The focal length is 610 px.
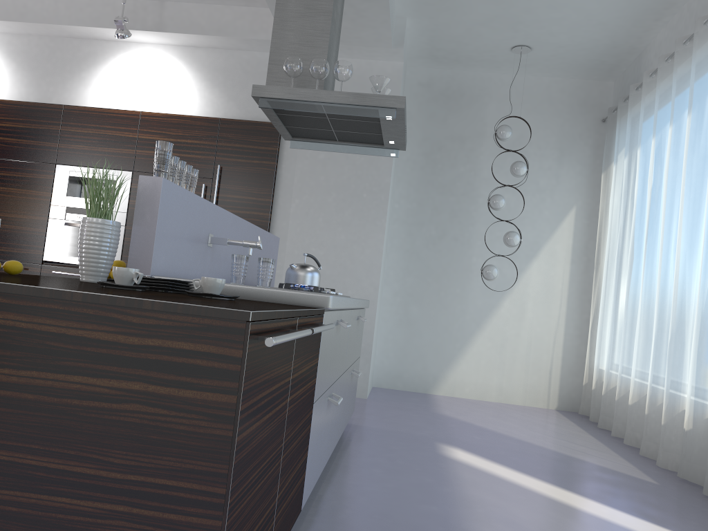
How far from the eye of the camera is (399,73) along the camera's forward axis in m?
5.85

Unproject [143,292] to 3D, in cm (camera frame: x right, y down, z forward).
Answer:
(-60, 8, 174)

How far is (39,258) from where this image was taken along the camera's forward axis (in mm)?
5993

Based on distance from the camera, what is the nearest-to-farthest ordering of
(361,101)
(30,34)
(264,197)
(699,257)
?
(361,101) < (699,257) < (264,197) < (30,34)

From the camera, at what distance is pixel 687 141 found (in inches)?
167

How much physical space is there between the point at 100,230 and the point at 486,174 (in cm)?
494

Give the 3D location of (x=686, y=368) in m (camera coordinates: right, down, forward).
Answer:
(2.19, 0.68, 4.03)

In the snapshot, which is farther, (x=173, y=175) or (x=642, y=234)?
(x=642, y=234)

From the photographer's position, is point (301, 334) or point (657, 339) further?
point (657, 339)

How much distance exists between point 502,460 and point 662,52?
373 centimetres

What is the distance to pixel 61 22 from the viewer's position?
231 inches

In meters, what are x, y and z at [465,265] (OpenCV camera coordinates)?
(1.19, 0.00, 6.53)

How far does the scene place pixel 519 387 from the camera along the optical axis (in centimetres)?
640

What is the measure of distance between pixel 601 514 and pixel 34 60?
6.39m

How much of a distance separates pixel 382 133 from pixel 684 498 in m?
2.85

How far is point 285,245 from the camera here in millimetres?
5844

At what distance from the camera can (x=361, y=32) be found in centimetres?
531

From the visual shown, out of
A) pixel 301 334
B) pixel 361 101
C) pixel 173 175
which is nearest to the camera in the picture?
pixel 301 334

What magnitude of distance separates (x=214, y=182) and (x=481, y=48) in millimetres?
2925

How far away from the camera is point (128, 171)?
19.7ft

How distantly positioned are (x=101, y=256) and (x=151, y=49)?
14.6 ft

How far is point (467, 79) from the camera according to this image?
6.66 meters

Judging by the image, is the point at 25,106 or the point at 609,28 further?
the point at 25,106
